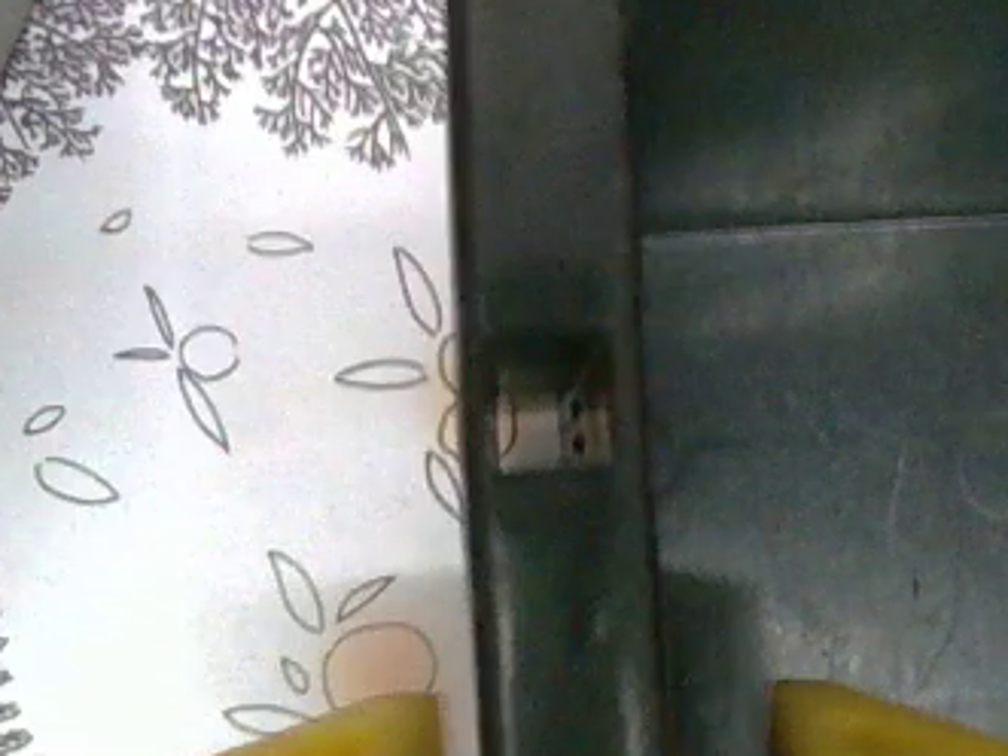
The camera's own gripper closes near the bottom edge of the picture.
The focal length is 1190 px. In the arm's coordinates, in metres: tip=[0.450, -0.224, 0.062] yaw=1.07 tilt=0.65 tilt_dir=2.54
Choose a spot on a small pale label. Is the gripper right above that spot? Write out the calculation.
Small pale label: pixel (570, 434)
Going straight down, the gripper lands at: (602, 744)
Gap right in the image ≈ -0.005 m
Gap up in the image ≈ 0.021 m
Image right, in the arm's axes = (cos(yaw), sin(yaw)) = (cos(1.07), sin(1.07)) = (0.480, 0.877)
Image up, in the arm's axes = (-sin(yaw), cos(yaw)) = (-0.877, 0.480)
Move = gap right × image right + gap up × image up = -0.005 × (0.480, 0.877) + 0.021 × (-0.877, 0.480) = (-0.021, 0.006) m
Goal = tip + move = (0.450, -0.224) + (-0.021, 0.006) = (0.429, -0.218) m
Length of the move = √((-0.021)² + 0.006²) = 0.022 m
Lined up (within 0.02 m)? 0.022 ≥ 0.02, so no
